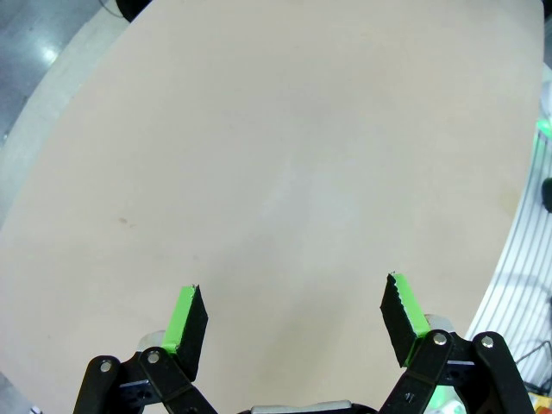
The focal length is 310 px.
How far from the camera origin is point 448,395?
1.445 feet

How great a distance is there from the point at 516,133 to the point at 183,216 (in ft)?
1.583

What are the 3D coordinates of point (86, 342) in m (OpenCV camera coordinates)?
(-0.229, 0.159, 0.308)

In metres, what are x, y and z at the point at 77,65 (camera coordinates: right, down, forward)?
(-0.940, -0.693, 1.156)

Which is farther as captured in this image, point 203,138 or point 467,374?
point 203,138

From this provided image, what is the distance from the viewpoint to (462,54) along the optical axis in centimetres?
37.4

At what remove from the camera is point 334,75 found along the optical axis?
357mm

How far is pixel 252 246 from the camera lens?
330mm

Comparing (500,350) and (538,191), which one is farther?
(538,191)

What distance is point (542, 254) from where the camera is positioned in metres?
0.495

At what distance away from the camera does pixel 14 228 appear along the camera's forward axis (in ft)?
1.044

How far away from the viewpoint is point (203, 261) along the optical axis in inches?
12.84

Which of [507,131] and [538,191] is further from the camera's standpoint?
[538,191]

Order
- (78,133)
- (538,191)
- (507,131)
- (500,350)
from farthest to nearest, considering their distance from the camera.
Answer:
(538,191), (507,131), (78,133), (500,350)

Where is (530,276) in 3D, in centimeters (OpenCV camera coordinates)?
(52.9, 13.5, 48.8)

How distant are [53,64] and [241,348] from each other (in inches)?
64.50

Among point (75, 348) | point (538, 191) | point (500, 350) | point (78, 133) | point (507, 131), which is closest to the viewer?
point (500, 350)

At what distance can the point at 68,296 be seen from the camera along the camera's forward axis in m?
0.313

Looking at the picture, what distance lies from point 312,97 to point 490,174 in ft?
0.859

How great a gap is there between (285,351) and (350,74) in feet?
1.104

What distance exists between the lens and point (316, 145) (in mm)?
346

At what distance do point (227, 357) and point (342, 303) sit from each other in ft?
0.460

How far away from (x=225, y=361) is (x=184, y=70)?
1.139 ft
